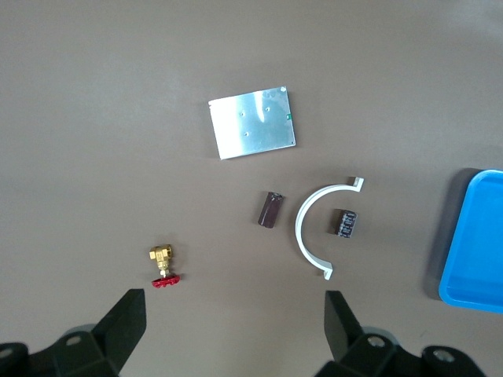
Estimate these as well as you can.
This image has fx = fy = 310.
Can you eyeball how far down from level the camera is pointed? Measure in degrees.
81
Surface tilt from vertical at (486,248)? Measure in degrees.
90
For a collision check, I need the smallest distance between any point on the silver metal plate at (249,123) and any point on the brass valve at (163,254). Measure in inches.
7.8
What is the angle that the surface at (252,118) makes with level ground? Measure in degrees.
2
